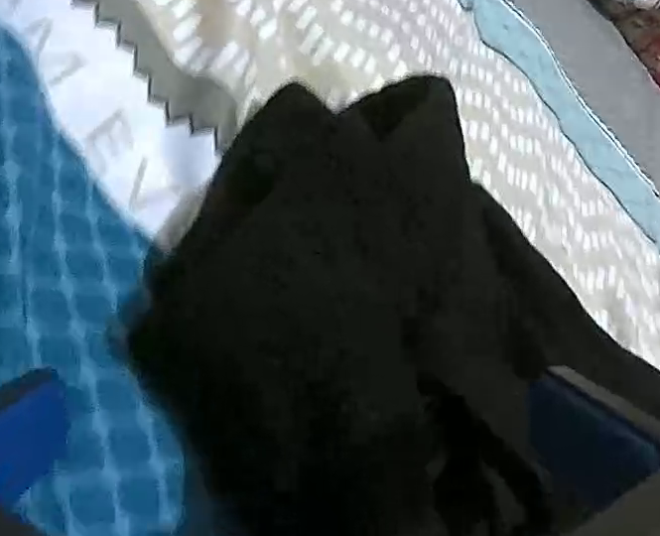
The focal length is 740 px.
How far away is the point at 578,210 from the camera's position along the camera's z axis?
1.377 ft

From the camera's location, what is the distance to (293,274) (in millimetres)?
171

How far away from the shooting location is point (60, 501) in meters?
0.137

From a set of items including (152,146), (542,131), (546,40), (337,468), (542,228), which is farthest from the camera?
(546,40)

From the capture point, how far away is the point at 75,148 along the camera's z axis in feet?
0.590

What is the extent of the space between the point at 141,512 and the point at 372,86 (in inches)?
7.94

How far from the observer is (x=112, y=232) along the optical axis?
0.180 m

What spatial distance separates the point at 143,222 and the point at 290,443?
0.234ft

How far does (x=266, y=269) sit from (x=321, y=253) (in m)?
0.016

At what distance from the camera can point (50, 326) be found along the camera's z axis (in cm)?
15.0

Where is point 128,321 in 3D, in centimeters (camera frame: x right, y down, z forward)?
(-4.7, 1.3, 17.0)

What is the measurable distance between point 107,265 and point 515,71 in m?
0.351

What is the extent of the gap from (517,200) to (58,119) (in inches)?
9.77

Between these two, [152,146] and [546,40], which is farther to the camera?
[546,40]

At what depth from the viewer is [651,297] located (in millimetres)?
446

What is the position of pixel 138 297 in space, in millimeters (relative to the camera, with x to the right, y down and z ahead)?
(-47, 8, 176)

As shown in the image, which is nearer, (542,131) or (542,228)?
(542,228)

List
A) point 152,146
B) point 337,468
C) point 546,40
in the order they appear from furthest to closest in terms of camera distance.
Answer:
point 546,40
point 152,146
point 337,468

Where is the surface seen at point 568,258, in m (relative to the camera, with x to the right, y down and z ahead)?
(0.127, -0.004, 0.382)

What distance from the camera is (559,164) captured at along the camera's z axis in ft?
1.404

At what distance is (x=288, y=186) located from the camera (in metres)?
0.182

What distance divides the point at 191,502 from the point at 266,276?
55 millimetres
